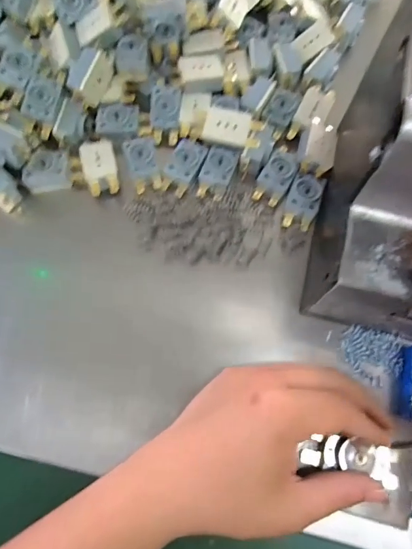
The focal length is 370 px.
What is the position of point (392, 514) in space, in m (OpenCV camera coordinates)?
(0.112, 0.144, 0.226)

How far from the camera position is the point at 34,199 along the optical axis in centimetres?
33.3

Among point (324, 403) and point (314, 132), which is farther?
point (314, 132)

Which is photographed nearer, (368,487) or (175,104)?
(368,487)

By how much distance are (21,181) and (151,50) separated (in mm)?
171

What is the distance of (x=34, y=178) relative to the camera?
32.2 centimetres

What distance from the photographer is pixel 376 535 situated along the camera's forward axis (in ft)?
0.803

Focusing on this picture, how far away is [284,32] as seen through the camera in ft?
1.238

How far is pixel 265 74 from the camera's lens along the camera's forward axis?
1.147ft

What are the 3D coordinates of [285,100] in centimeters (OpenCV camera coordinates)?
(7.3, -15.9, 34.4)

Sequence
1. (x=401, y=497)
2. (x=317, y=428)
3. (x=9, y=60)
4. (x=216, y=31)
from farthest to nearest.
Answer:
(x=216, y=31) > (x=9, y=60) > (x=401, y=497) > (x=317, y=428)

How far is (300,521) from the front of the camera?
0.665ft

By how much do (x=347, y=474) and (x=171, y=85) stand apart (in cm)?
33.7

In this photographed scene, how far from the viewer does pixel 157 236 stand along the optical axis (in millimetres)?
313

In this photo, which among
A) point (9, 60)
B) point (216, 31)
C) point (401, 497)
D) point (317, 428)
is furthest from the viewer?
point (216, 31)

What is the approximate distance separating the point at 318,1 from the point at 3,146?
33.9 cm

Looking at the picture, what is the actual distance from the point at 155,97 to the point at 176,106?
0.021 m

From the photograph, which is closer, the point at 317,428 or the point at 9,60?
the point at 317,428

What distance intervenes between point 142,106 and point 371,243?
246 mm

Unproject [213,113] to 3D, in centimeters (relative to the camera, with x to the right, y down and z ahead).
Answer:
(0.6, -13.4, 31.1)

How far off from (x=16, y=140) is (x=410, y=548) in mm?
403

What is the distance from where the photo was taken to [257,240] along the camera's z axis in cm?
31.6

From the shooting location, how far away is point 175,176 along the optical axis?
1.040ft
